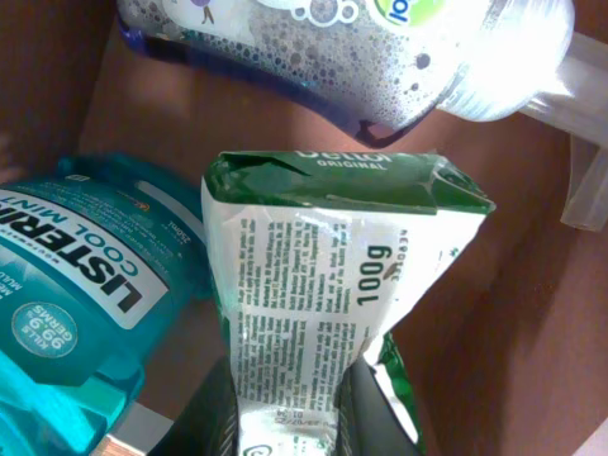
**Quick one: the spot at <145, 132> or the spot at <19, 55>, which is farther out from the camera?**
The spot at <145, 132>.

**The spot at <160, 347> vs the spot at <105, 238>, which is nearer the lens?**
The spot at <105, 238>, by the look of it.

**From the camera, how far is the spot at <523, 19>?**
Roughly 11.7cm.

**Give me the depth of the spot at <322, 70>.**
The spot at <322, 70> sits about 12.4cm away.

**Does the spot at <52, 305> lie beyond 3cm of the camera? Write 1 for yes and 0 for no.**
1

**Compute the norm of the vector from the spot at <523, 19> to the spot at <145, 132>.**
Best guess: 14.1cm.

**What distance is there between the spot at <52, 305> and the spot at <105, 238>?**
3.2cm

